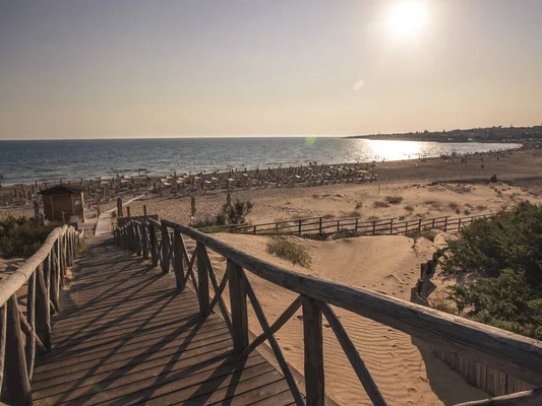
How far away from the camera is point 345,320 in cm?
740

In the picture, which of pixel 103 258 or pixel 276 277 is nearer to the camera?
pixel 276 277

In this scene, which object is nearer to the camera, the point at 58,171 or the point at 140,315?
the point at 140,315

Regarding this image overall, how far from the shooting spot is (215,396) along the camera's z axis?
9.58 ft

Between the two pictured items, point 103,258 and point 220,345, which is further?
point 103,258

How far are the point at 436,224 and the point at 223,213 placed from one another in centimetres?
1218

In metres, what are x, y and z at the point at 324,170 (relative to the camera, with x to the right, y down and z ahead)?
(7.97, -4.91, 53.05)

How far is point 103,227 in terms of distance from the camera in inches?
711

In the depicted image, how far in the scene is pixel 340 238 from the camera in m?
15.7

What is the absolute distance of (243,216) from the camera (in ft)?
72.4

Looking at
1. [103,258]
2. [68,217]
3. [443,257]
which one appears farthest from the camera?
[68,217]

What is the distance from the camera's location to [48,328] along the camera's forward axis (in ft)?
11.9

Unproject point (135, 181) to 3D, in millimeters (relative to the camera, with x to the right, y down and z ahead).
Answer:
(-17585, -2830, 45431)

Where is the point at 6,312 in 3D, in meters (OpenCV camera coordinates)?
(-1.98, 0.82, 2.58)

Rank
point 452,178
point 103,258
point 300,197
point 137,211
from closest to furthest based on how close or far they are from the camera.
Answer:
1. point 103,258
2. point 137,211
3. point 300,197
4. point 452,178

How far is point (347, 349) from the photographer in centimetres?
216

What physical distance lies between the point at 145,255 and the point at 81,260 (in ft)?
6.30

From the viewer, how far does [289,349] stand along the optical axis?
5896 mm

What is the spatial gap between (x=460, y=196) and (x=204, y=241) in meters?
30.9

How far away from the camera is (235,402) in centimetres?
285

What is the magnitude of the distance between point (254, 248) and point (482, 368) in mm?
8251

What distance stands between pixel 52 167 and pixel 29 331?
261ft

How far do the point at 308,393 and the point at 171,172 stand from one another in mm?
64282
